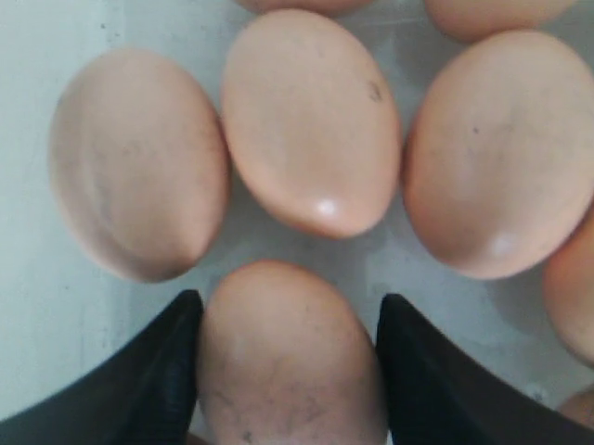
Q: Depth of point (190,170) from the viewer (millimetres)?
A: 104mm from the camera.
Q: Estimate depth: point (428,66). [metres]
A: Roughly 0.141m from the viewpoint.
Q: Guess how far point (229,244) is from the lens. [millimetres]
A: The camera is 141mm from point (229,244).
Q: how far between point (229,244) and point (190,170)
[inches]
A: roughly 1.7in
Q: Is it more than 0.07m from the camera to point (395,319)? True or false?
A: True.
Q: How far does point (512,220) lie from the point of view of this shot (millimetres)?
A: Somewhere near 96mm.
